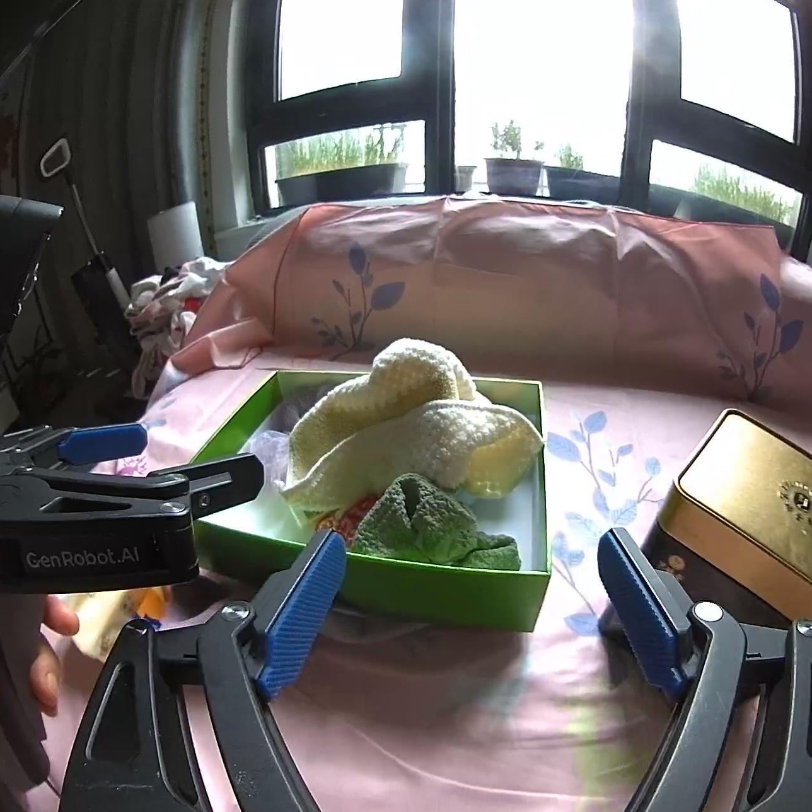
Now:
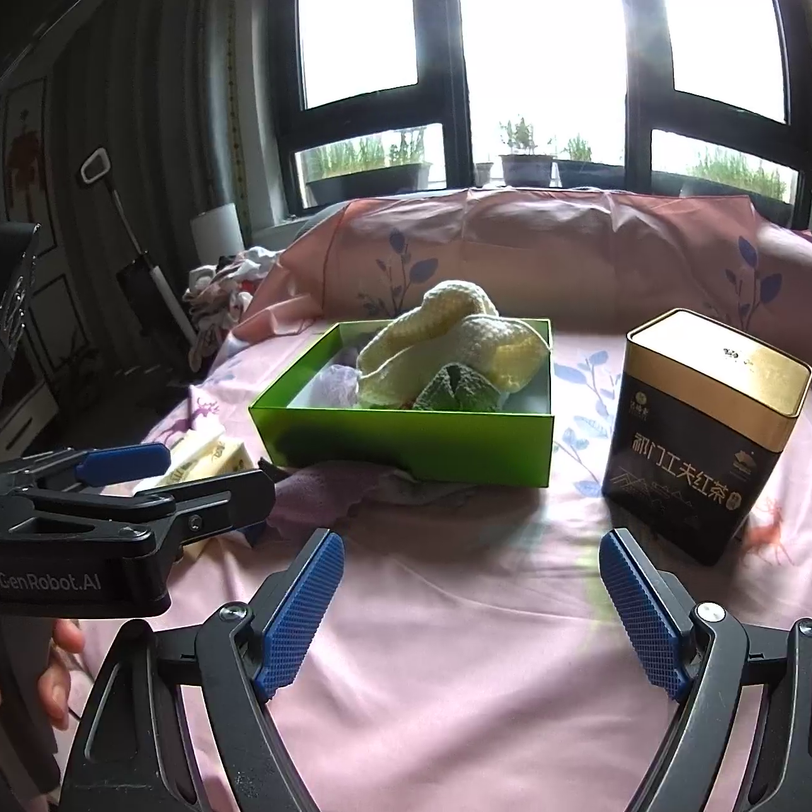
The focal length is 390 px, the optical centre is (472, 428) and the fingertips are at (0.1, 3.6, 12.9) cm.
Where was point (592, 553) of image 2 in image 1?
[584, 716]
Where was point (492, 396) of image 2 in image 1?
[463, 525]
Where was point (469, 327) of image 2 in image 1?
[434, 421]
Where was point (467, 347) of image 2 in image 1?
[430, 452]
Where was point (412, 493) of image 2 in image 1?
[360, 632]
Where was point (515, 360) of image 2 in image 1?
[496, 462]
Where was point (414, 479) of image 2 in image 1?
[362, 614]
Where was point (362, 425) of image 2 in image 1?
[285, 553]
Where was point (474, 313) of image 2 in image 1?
[441, 397]
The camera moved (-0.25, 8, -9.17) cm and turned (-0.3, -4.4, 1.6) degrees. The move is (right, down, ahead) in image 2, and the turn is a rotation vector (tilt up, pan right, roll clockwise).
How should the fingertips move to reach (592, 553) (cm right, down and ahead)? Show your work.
Same point in image 1: (584, 716)
Lens distortion: too large to triangulate
Depth ≈ 27.1 cm
Right of the camera ≈ 8.9 cm
Down from the camera ≈ 9.3 cm
Offset = (right, down, depth) - fingertips = (8.9, 9.3, 27.1) - (0.1, 3.6, 12.9) = (8.8, 5.7, 14.2) cm
Would the fingertips close on that exact spot? no
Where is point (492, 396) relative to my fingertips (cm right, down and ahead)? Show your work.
Same point in image 1: (463, 525)
Lens distortion: small
Without the rotation = (463, 525) rotated by (0.3, 4.4, -1.6) degrees = (496, 523)
Disparity in y = 523 - 396 = 127 px
Pixels from centre = 523 - 428 = 95 px
Depth = (focal length · move down - pixels from centre · move ahead) / disparity = (390 · 8 - 95 · (-9.17)) / 127 = (3120 - (-871.15)) / 127 = 3991.15 / 127 = 31.4 cm
Right of the camera = (x - centre x) · depth / focal length = (492 - 472) · 31.4 / 390 = 1.6 cm
Down from the camera = (y - centre y) · depth / focal length = (396 - 428) · 31.4 / 390 = -2.6 cm
Offset = (right, down, depth) - fingertips = (1.6, -2.6, 31.4) - (0.1, 3.6, 12.9) = (1.5, -6.2, 18.5) cm
Would the fingertips close on that exact spot? no
